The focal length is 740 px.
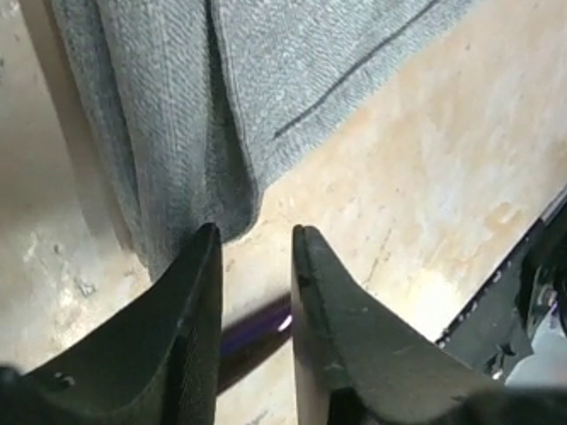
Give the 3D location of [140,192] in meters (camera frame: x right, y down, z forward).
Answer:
(-0.027, -0.004, 0.136)

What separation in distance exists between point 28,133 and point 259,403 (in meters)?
0.140

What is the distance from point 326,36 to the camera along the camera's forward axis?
0.165 metres

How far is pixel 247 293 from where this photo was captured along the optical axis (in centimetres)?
20.5

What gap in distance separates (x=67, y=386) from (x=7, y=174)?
6.4 cm

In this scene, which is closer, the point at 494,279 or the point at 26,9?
the point at 26,9

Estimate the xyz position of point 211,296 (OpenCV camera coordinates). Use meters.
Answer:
(-0.012, 0.013, 0.119)

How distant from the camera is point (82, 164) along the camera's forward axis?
0.138m

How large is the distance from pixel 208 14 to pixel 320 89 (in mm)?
48

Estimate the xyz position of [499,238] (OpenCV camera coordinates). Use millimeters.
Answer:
(105, 12, 366)

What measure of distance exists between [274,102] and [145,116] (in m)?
0.041

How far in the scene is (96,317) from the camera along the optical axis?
0.526ft

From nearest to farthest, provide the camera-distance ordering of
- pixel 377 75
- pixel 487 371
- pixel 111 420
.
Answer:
pixel 111 420 < pixel 377 75 < pixel 487 371

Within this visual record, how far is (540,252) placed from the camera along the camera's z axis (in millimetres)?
414

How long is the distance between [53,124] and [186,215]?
1.24 inches

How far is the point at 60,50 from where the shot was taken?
12.3cm

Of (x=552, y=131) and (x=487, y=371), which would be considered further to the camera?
(x=487, y=371)

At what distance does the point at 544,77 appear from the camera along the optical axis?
1.056 ft

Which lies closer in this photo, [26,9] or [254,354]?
[26,9]

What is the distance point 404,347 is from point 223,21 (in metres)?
0.072

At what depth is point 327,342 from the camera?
9.0 centimetres

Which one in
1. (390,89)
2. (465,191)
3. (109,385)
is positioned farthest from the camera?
(465,191)

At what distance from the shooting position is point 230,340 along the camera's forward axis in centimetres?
20.3
